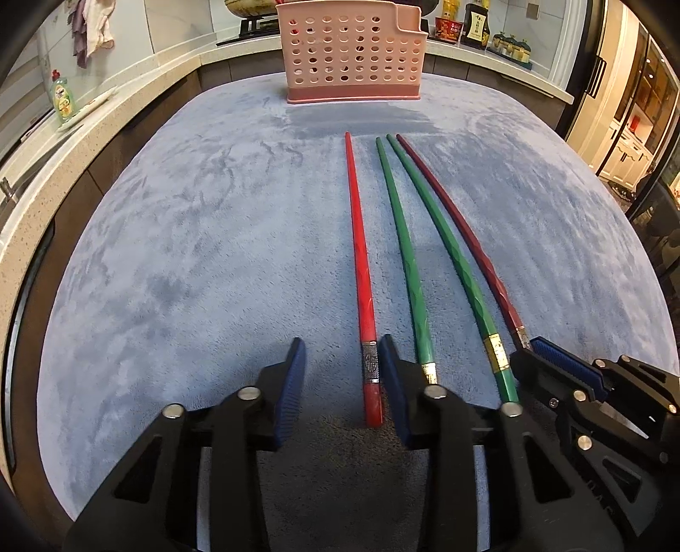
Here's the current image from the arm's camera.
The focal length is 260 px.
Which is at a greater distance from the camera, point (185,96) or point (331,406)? Point (185,96).
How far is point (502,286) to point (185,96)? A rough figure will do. 741 mm.
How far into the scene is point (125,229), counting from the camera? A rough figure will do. 171 mm.
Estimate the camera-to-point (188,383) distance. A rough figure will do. 111 mm.
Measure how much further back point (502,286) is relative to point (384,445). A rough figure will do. 37 mm.
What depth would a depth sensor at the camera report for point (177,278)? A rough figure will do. 145 mm.
